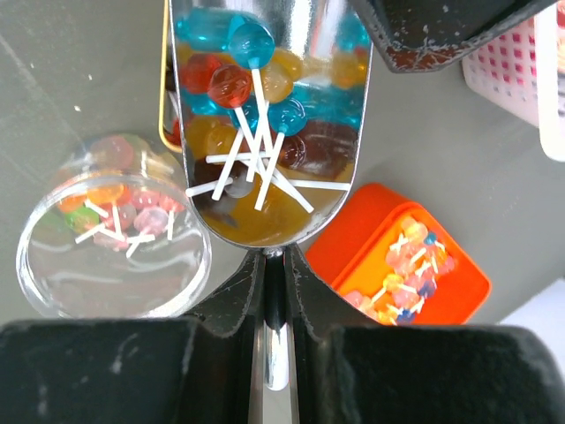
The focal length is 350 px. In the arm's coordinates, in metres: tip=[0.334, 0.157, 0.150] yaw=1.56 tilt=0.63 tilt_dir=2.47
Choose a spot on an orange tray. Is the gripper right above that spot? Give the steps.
Orange tray: pixel (348, 253)
Where the gripper would land: (203, 180)
Error right in the picture ~ 0.107 m
Error up in the picture ~ -0.064 m
Picture right, in the arm's axes = (cos(yaw), sin(yaw)) = (cos(1.56), sin(1.56)) = (0.011, 1.000)
Picture up, in the arm's axes = (-sin(yaw), cos(yaw)) = (-1.000, 0.011)
Move = error right * picture right + error up * picture up = 0.107 * (0.011, 1.000) + (-0.064) * (-1.000, 0.011) = (0.065, 0.106) m
New position = tip + move = (0.334, 0.157) + (0.065, 0.106) = (0.399, 0.263) m
Distance to move = sqrt(0.065**2 + 0.106**2) = 0.124 m
Lined up (within 0.02 m)? 0.124 >= 0.02, so no
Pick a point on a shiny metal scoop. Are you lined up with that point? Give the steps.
Shiny metal scoop: pixel (312, 30)
Where the gripper would land: (203, 180)
Error right in the picture ~ 0.012 m
Error up in the picture ~ 0.089 m
Picture right, in the arm's axes = (cos(yaw), sin(yaw)) = (cos(1.56), sin(1.56)) = (0.011, 1.000)
Picture up, in the arm's axes = (-sin(yaw), cos(yaw)) = (-1.000, 0.011)
Move = error right * picture right + error up * picture up = 0.012 * (0.011, 1.000) + 0.089 * (-1.000, 0.011) = (-0.089, 0.013) m
New position = tip + move = (0.334, 0.157) + (-0.089, 0.013) = (0.245, 0.170) m
Distance to move = sqrt((-0.089)**2 + 0.013**2) = 0.090 m
Lined up (within 0.02 m)? 0.090 >= 0.02, so no
